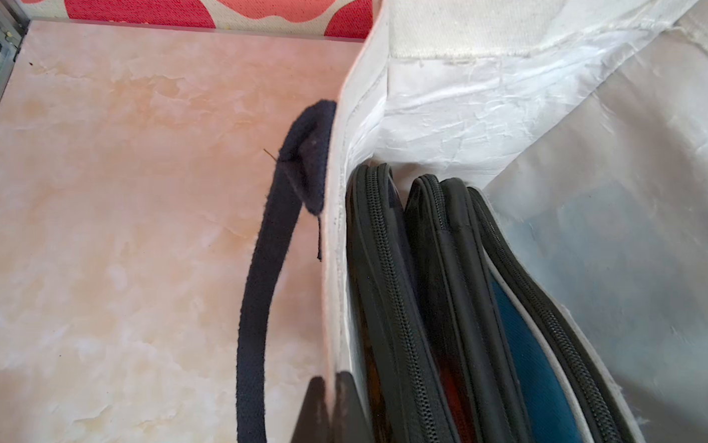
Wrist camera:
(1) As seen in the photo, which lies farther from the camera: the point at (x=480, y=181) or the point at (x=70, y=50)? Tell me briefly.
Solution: It's the point at (x=70, y=50).
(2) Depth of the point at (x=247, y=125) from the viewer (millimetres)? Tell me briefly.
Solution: Looks like 370 mm.
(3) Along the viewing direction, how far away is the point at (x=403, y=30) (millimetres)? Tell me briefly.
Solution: About 126 mm from the camera.
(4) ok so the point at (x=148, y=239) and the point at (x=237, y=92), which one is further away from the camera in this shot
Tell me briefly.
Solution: It would be the point at (x=237, y=92).
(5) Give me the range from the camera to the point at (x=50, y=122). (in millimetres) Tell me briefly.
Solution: Maybe 326 mm.
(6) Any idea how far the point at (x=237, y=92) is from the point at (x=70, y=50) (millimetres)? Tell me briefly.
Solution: I'd say 203 mm.
